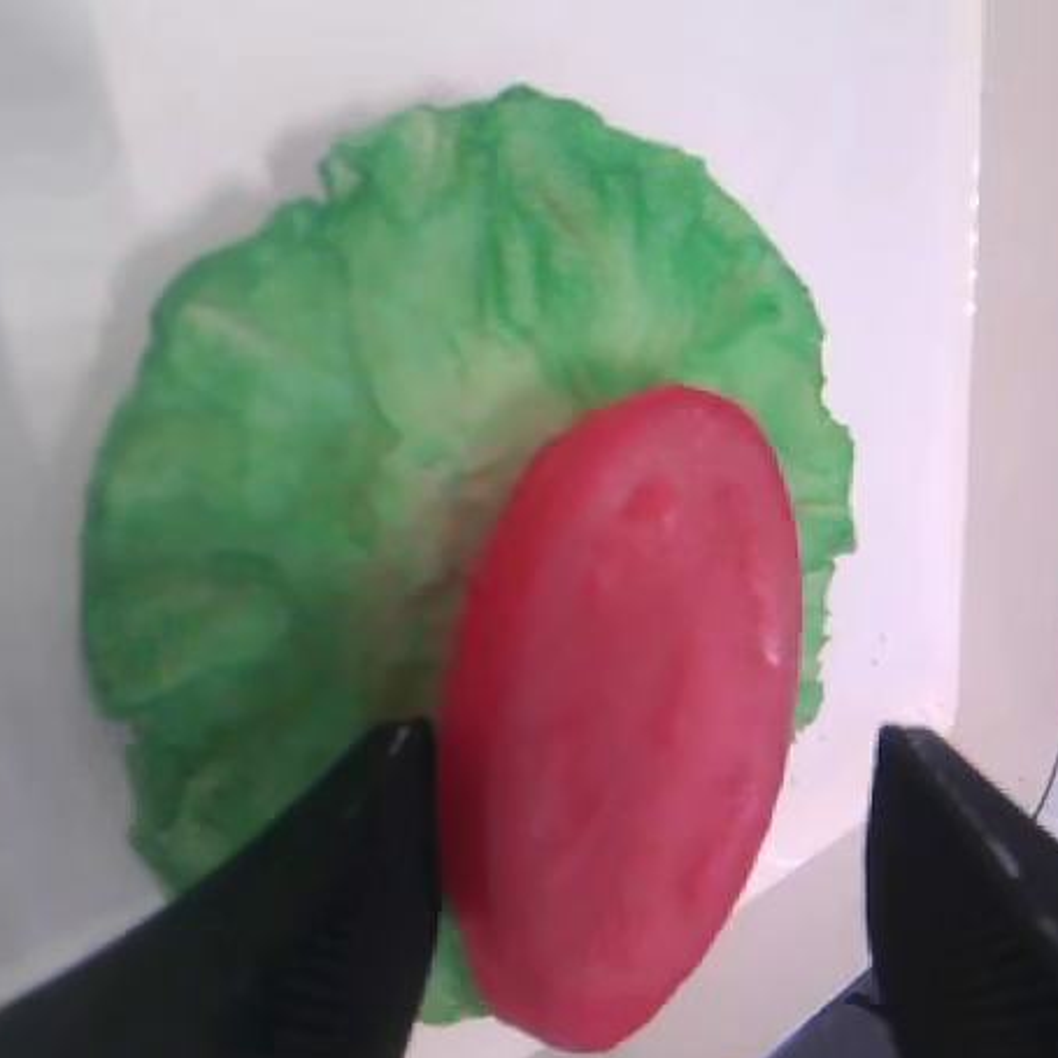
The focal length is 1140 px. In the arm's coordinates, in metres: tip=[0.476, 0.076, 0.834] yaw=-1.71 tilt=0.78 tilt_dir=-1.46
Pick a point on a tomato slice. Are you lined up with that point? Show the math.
Tomato slice: pixel (628, 701)
Going straight down, the gripper lands at: (609, 748)
Gap right in the picture ≈ 0.003 m
Gap up in the picture ≈ 0.005 m
Picture right, in the arm's axes = (cos(yaw), sin(yaw)) = (cos(-1.71), sin(-1.71)) = (-0.139, -0.990)
Picture up, in the arm's axes = (-sin(yaw), cos(yaw)) = (0.990, -0.139)
Move = gap right * picture right + gap up * picture up = 0.003 * (-0.139, -0.990) + 0.005 * (0.990, -0.139) = (0.005, -0.004) m
Target = tip + move = (0.476, 0.076) + (0.005, -0.004) = (0.481, 0.072) m
Distance to move = sqrt(0.005^2 + (-0.004)^2) = 0.006 m
Lined up (within 0.02 m)? 0.006 < 0.02, so yes
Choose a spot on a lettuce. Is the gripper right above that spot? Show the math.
Lettuce: pixel (370, 445)
Going straight down, the gripper lands at: (609, 748)
Gap right in the picture ≈ -0.013 m
Gap up in the picture ≈ 0.033 m
Picture right, in the arm's axes = (cos(yaw), sin(yaw)) = (cos(-1.71), sin(-1.71)) = (-0.139, -0.990)
Picture up, in the arm's axes = (-sin(yaw), cos(yaw)) = (0.990, -0.139)
Move = gap right * picture right + gap up * picture up = -0.013 * (-0.139, -0.990) + 0.033 * (0.990, -0.139) = (0.034, 0.008) m
Target = tip + move = (0.476, 0.076) + (0.034, 0.008) = (0.510, 0.084) m
Distance to move = sqrt(0.034^2 + 0.008^2) = 0.035 m
Lined up (within 0.02 m)? 0.035 >= 0.02, so no
